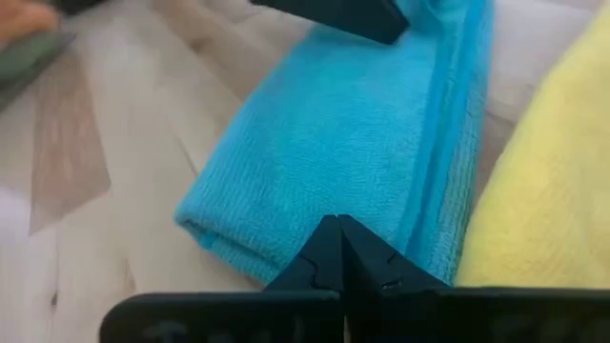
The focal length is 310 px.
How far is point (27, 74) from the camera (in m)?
0.285
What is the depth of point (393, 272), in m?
0.065
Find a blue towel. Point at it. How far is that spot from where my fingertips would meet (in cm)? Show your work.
Where the fingertips would meet: pixel (336, 226), depth ~ 10.9 cm
Blue towel: pixel (350, 141), depth ~ 13.5 cm
Ahead = object depth - fingertip depth = 13.5 - 10.9 = 2.6 cm
Right of the fingertips ~ 0.8 cm
Down from the fingertips ~ -3.2 cm
Distance = sqrt(ahead**2 + right**2 + down**2) = sqrt(2.6**2 + 0.8**2 + (-3.2)**2) = 4.2 cm
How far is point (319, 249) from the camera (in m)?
0.077
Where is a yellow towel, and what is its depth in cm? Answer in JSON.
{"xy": [537, 246], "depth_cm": 9.0}
